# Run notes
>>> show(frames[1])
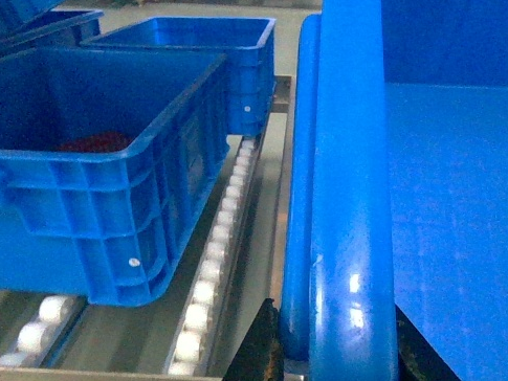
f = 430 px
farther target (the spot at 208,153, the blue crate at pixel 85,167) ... the spot at 208,153
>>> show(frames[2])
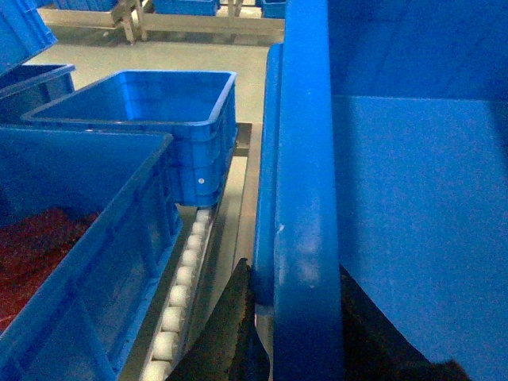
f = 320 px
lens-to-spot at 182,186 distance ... 0.564 m
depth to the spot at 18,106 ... 0.695 m
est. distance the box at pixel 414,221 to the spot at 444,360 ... 0.098 m
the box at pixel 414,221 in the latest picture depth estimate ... 0.251 m
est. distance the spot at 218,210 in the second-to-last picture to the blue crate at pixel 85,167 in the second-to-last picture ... 0.281 m
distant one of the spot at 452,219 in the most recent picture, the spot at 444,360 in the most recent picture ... the spot at 452,219 in the most recent picture
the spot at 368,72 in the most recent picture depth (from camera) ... 0.288 m
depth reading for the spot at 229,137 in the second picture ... 0.778 m
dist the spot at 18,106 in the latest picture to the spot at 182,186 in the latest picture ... 0.450 m
